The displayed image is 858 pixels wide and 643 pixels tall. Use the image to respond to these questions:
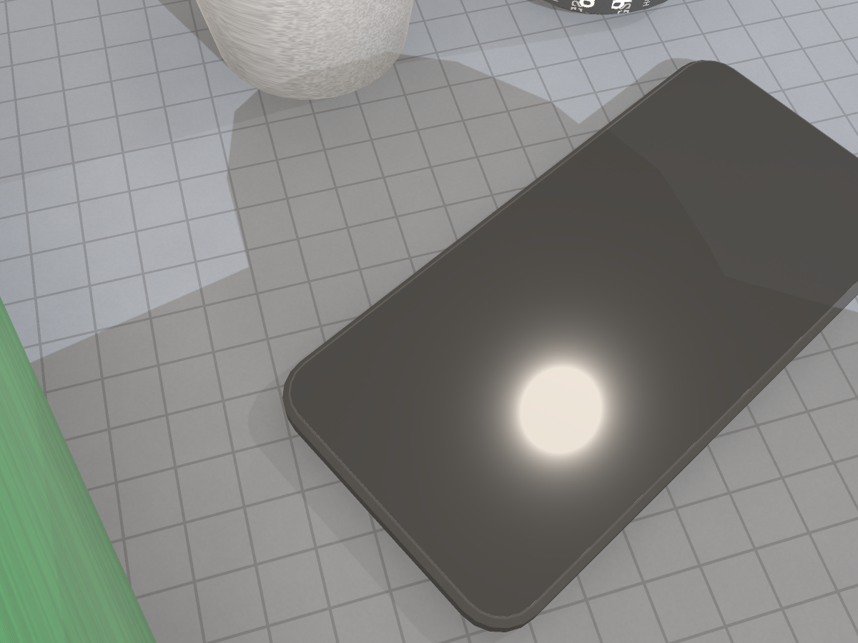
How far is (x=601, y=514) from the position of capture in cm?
19.4

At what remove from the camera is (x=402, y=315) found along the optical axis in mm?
215

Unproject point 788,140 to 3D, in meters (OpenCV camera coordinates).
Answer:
(0.096, -0.048, 0.243)

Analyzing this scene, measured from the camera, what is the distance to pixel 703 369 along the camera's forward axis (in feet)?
0.690

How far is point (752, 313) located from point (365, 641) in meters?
0.117

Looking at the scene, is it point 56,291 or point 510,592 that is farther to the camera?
point 56,291

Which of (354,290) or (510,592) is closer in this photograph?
(510,592)

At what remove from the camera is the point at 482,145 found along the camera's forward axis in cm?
25.0

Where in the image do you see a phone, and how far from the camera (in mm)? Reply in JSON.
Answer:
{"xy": [585, 339], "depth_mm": 213}

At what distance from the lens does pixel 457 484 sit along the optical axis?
196 millimetres

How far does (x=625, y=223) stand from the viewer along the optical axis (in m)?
0.229

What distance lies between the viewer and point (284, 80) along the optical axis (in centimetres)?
24.9

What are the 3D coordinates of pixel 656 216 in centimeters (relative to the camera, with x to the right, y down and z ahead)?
(5.8, -2.6, 23.0)

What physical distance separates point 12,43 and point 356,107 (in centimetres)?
10.3

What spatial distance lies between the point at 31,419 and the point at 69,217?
74 mm

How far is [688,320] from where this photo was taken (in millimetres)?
216

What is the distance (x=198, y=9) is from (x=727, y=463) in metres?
0.197

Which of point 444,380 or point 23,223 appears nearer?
point 444,380
